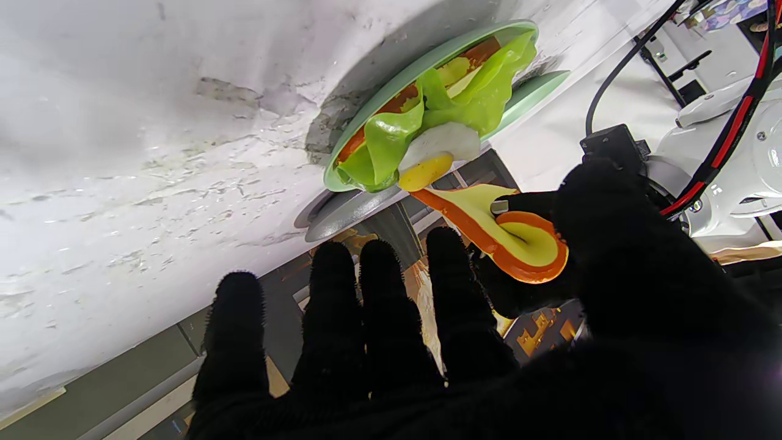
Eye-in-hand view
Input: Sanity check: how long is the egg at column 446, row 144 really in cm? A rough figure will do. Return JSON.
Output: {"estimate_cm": 6}
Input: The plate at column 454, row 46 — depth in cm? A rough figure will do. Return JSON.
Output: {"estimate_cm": 17}
